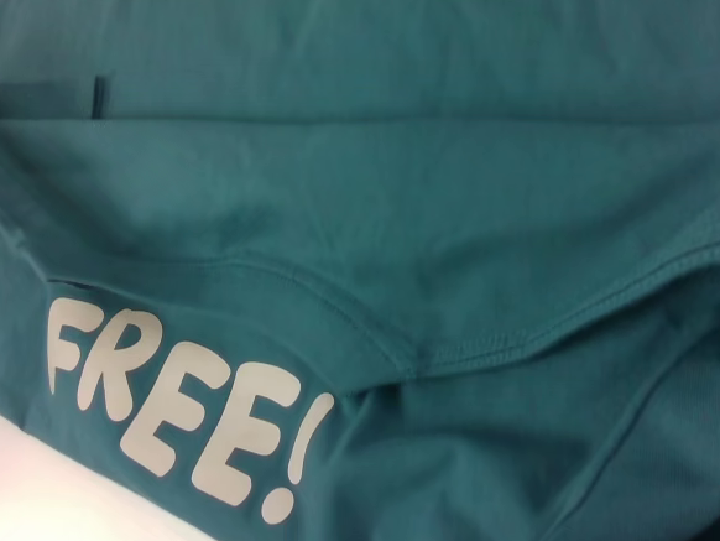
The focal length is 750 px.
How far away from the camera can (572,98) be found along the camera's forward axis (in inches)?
9.82

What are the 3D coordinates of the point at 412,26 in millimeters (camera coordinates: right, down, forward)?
(20, -93, 288)

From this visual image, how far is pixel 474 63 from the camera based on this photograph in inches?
10.68

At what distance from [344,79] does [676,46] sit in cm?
12.5

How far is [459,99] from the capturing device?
10.71 inches

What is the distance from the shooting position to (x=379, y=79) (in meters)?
0.293

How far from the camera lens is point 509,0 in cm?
26.8

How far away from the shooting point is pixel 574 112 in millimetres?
248

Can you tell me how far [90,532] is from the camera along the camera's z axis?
33.5 centimetres

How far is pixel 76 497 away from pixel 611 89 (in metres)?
0.284

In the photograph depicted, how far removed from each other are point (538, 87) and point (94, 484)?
0.254 m

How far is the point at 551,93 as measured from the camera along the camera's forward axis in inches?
9.97

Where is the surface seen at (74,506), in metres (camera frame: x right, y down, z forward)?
(-0.129, 0.107, 0.344)

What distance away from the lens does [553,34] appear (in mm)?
257

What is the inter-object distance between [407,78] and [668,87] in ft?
0.311

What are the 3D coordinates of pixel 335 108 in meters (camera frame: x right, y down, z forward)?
(-0.010, -0.065, 0.302)

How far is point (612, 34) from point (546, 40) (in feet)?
0.072
